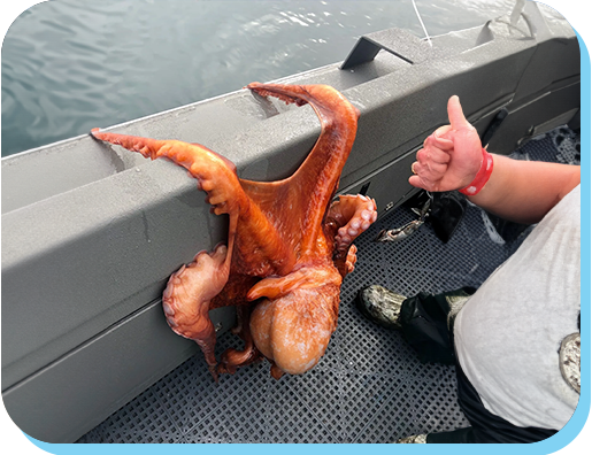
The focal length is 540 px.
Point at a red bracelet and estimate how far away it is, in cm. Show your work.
Pixel: (481, 175)
Edge pixels: (469, 194), (491, 155)
Apparent span = √((491 - 469)² + (194 - 155)²) = 45 px
True span ≈ 7.7 cm
Distance from the camera = focal length × true span / apparent span = 540 × 7.7 / 45 = 92.4 cm
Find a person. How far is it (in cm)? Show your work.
Pixel: (509, 302)
Edge pixels: (454, 95), (509, 440)
Apparent span = √((509 - 454)² + (440 - 95)²) = 349 px
True span ≈ 58.8 cm
Distance from the camera = focal length × true span / apparent span = 540 × 58.8 / 349 = 91.0 cm
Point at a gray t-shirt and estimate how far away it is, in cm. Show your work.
Pixel: (525, 325)
Edge pixels: (507, 419), (578, 185)
Apparent span = √((578 - 507)² + (419 - 185)²) = 245 px
True span ≈ 39.4 cm
Distance from the camera = focal length × true span / apparent span = 540 × 39.4 / 245 = 86.8 cm
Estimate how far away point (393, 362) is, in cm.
122.2
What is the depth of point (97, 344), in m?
0.813
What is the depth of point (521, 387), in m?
0.869
